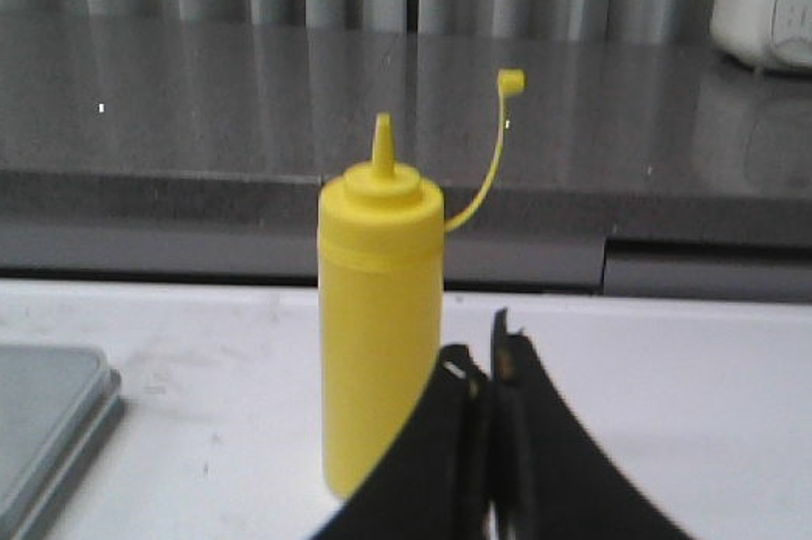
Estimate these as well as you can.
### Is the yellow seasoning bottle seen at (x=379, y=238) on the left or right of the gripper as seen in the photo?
left

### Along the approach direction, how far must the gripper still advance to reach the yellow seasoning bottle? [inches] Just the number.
8.9

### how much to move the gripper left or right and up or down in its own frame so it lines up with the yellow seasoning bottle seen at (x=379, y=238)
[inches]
left by 1.9, down by 2.9

